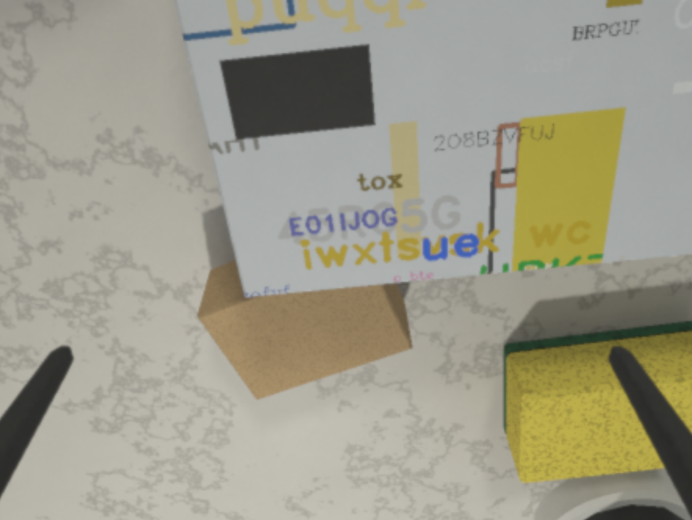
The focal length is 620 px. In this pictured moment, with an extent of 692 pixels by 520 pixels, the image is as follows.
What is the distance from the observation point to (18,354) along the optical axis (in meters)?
0.288

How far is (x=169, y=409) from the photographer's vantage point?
310mm

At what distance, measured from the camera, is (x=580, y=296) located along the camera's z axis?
278 mm

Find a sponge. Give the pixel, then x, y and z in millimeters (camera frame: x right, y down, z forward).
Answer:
(591, 409), at (106, 65, 267)

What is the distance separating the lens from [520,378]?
271mm

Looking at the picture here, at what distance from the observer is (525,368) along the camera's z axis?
0.275 meters

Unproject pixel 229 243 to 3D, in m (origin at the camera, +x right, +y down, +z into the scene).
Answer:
(-0.049, -0.007, 0.258)

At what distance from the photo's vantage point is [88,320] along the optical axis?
27.8cm

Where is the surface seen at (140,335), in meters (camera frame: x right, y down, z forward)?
(-0.095, 0.035, 0.284)

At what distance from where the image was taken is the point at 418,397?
1.017ft

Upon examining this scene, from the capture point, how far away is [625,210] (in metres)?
0.169

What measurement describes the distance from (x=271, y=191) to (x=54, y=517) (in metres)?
0.296

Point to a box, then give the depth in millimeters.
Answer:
(512,75), 148 millimeters
